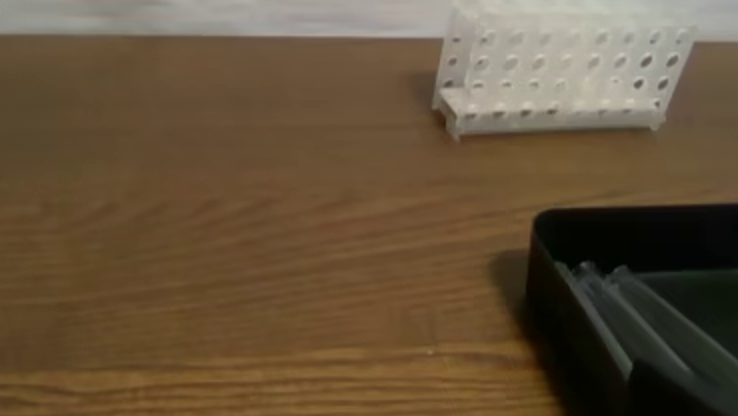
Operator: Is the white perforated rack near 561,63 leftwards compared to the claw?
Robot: Nope.
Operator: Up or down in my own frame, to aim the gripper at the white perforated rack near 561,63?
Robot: Down.
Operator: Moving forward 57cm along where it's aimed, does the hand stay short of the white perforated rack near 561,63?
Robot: Nope.
